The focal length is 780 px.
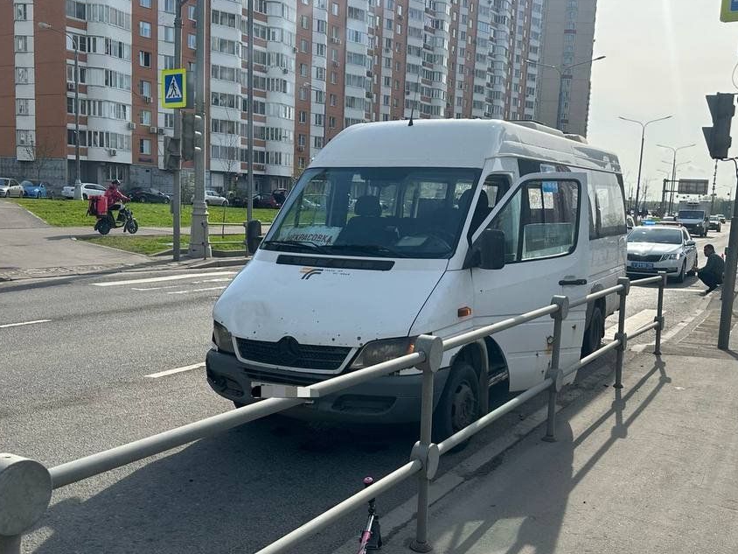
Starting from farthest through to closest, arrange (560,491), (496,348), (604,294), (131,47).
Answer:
(131,47), (604,294), (496,348), (560,491)

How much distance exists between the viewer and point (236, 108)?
75.2 m

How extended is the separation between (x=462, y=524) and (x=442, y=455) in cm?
109

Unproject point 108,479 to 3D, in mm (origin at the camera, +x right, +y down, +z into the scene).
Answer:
(-1639, 1278, 5009)

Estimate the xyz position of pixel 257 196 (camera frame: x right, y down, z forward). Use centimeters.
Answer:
(-917, -664, 6576)

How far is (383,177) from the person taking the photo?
20.4ft

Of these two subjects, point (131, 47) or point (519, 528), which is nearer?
point (519, 528)

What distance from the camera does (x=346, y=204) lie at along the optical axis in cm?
624

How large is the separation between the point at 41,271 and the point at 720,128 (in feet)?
44.2

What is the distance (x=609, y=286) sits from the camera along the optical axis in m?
8.63

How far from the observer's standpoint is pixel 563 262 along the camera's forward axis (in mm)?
6968

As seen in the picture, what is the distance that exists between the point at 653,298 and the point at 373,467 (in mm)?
12351

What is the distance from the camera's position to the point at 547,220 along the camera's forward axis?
674cm

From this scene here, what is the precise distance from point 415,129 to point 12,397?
4104 mm

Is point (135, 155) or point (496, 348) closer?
point (496, 348)

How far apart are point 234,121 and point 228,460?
239 feet

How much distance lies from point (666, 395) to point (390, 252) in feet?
11.1

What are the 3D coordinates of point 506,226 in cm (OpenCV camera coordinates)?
(107, -39, 603)

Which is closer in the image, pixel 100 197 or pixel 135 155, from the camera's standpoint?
pixel 100 197

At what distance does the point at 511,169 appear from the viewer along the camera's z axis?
20.6ft

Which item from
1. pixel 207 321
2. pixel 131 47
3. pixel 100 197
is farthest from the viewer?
pixel 131 47

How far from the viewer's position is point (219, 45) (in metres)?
74.0

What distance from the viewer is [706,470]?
204 inches
